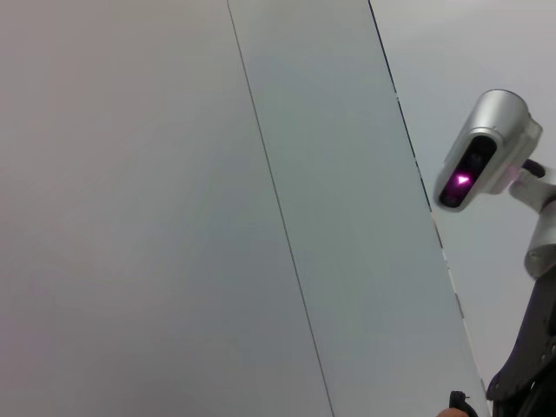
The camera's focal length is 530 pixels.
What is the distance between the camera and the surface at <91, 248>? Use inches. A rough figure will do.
17 inches
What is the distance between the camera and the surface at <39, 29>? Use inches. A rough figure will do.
18 inches
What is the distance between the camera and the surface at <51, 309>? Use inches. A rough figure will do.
15 inches
